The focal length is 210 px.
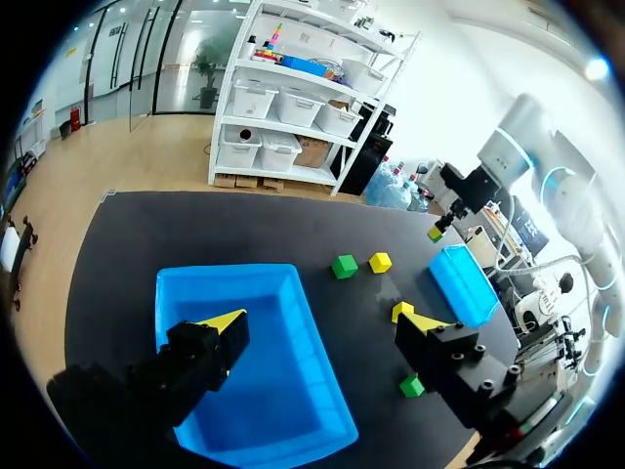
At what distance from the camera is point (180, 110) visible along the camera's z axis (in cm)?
204.1

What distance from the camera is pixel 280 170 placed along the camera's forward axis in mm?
1540

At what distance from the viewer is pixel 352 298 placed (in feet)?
1.126

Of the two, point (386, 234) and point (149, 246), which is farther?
point (386, 234)

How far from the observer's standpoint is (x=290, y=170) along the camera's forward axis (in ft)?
5.371

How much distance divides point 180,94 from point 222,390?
340.1 cm

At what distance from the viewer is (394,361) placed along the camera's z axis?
28.5 cm

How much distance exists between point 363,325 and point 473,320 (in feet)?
0.992

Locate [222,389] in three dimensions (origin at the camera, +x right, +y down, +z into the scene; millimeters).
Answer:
(-119, 180, 175)

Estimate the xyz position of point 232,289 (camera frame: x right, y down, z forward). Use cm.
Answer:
(-11.4, 6.5, 24.1)

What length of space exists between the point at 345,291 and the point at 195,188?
1.489 metres

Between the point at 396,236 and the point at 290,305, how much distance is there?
380 mm

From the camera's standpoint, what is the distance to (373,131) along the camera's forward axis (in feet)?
5.221

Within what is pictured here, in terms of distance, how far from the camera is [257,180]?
1606 millimetres

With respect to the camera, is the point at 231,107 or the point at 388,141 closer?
the point at 231,107

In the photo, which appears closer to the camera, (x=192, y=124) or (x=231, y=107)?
(x=231, y=107)

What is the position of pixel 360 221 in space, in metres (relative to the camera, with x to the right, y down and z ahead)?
(0.097, -0.043, 0.508)

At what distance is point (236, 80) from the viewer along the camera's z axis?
107.0 cm

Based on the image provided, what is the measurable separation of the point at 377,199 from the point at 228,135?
146.6 centimetres

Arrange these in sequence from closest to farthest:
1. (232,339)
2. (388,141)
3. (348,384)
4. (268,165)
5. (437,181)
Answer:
(232,339) < (348,384) < (268,165) < (388,141) < (437,181)

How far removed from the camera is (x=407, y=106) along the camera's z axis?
2031 millimetres

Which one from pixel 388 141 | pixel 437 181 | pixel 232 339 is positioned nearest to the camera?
pixel 232 339

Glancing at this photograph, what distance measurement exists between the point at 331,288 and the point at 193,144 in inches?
85.97
